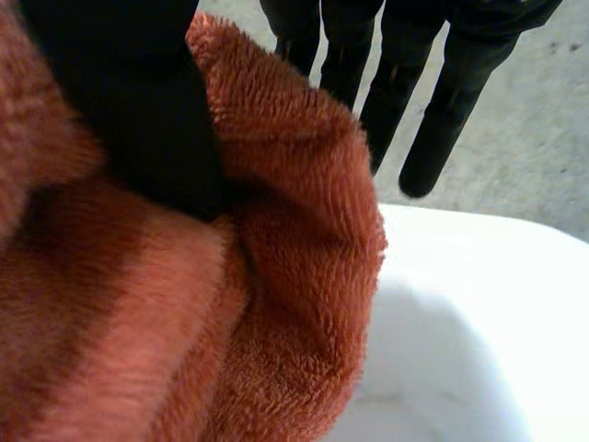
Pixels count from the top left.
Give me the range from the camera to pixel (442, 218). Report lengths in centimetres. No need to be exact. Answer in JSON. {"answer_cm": 42}
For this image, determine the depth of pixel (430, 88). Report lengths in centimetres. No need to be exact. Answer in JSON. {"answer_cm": 45}
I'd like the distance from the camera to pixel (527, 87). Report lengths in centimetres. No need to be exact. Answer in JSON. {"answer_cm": 44}
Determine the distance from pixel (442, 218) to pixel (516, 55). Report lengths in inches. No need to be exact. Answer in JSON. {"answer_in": 9}
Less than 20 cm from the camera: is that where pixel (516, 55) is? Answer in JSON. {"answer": false}
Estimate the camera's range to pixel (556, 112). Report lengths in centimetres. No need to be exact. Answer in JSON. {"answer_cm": 44}
